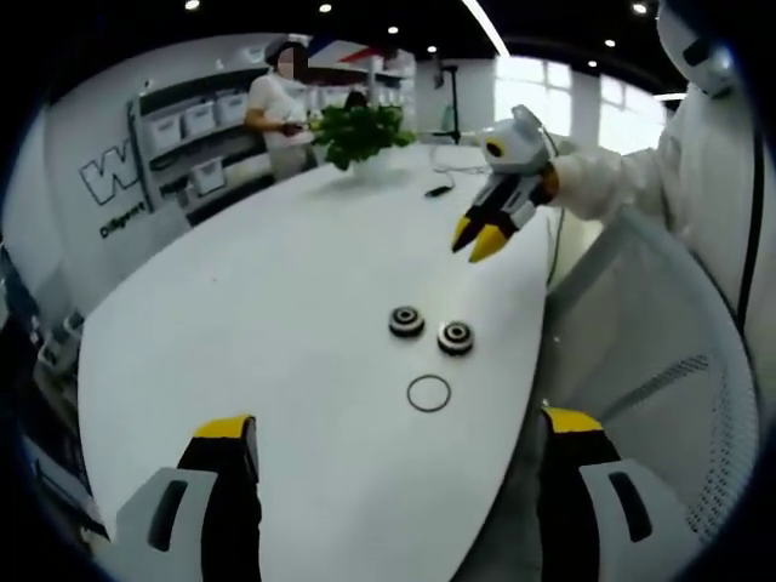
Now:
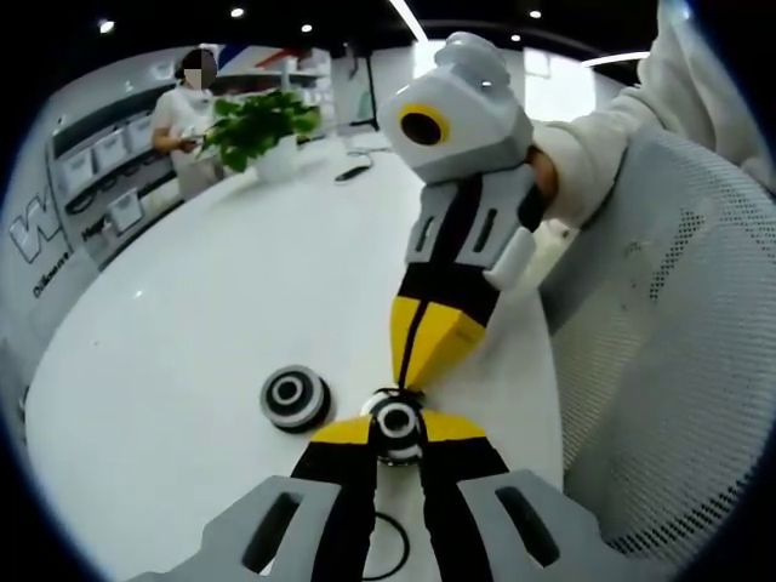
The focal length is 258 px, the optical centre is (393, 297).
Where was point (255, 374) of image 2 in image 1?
[378, 308]
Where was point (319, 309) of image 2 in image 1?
[418, 282]
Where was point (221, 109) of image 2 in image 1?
[330, 115]
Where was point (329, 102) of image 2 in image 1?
[411, 104]
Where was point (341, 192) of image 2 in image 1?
[429, 206]
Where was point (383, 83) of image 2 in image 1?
[466, 94]
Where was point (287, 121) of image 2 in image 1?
[389, 137]
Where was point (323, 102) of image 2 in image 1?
[406, 103]
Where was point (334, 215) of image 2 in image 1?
[425, 224]
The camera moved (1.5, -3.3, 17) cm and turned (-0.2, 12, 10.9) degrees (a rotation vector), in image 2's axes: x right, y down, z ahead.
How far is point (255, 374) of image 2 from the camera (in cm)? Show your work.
Match in image 1: (378, 308)
Lens distortion: too large to triangulate
Depth by eye: about 16.8 cm
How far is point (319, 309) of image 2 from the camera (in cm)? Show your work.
Match in image 1: (418, 282)
Lens distortion: small
With the camera's turn undone = (418, 282) rotated by (0.2, -12, -10.9) degrees = (361, 282)
Disparity in x = 361 - 319 = 42 px
Pixels from centre = 361 - 393 = -32 px
Depth = (focal length * move right - pixels from centre * move ahead) / disparity = (258 * 1.5 - (-32) * 17) / 42 = (387 - (-544)) / 42 = 931 / 42 = 22.2 cm
